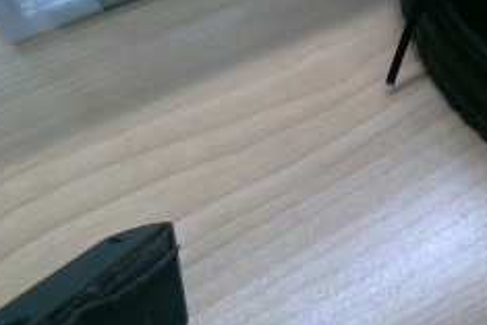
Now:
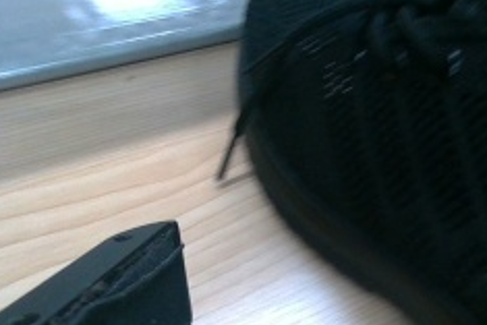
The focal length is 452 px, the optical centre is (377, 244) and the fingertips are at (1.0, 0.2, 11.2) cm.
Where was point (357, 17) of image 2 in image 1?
out of view
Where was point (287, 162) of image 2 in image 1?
out of view
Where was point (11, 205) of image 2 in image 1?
[155, 134]
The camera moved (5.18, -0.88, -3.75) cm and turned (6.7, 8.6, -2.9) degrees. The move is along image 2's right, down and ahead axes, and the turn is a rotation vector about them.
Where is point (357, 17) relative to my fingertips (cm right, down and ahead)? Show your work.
In image 1: out of view, so can't triangulate
Depth ≈ 17.3 cm
Right of the camera = (x − centre x) × depth / focal length = (357 − 377) × 17.3 / 452 = -0.8 cm
Down from the camera = (y − centre y) × depth / focal length = (17 − 244) × 17.3 / 452 = -8.7 cm
Offset = (right, down, depth) − fingertips = (-0.8, -8.7, 17.3) − (1.0, 0.2, 11.2) = (-1.8, -8.9, 6.1) cm
Would closing now pinch that exact spot? no
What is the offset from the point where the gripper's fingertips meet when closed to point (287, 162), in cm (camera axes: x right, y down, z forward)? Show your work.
In image 1: out of view, so can't triangulate
Depth ≈ 18.0 cm
Right of the camera = (x − centre x) × depth / focal length = (287 − 377) × 18.0 / 452 = -3.6 cm
Down from the camera = (y − centre y) × depth / focal length = (162 − 244) × 18.0 / 452 = -3.3 cm
Offset = (right, down, depth) − fingertips = (-3.6, -3.3, 18.0) − (1.0, 0.2, 11.2) = (-4.6, -3.5, 6.8) cm
Would closing now pinch that exact spot? no
